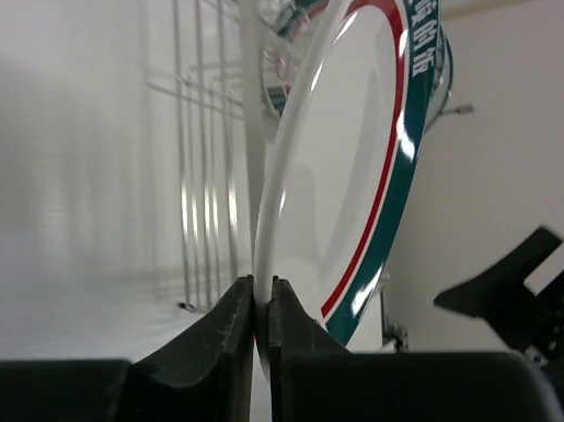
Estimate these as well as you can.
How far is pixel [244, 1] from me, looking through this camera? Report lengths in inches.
12.0
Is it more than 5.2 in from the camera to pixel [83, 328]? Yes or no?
Yes
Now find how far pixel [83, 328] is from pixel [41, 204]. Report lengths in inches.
3.5
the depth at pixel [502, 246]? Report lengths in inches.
38.2
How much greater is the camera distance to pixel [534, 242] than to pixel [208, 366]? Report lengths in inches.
11.4
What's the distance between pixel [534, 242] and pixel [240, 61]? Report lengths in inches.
13.6
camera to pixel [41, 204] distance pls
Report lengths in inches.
10.6
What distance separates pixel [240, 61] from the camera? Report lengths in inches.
19.0
